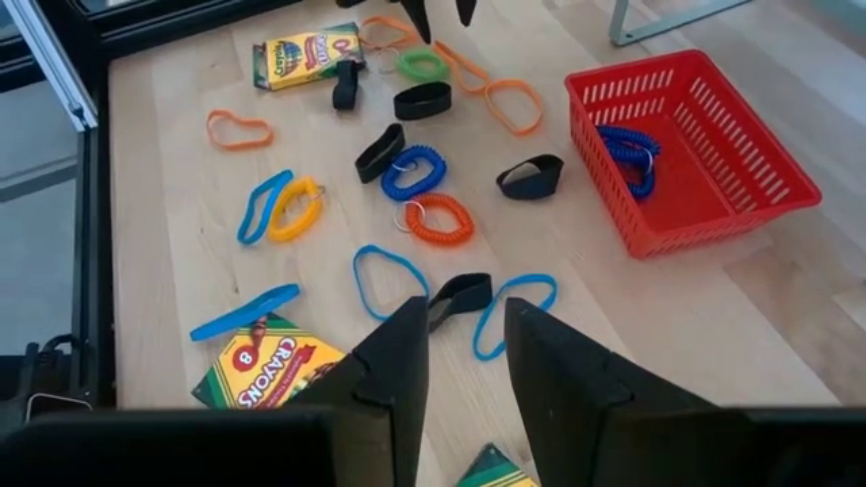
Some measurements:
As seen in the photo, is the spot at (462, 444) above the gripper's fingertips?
no
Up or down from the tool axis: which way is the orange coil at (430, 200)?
down
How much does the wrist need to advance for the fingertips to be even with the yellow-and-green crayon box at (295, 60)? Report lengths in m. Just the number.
0.392
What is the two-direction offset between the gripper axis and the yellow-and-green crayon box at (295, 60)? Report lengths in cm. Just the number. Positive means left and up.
+15.1, +7.2
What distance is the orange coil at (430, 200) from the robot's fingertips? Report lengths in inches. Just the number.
9.9
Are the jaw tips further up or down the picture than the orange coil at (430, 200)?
down
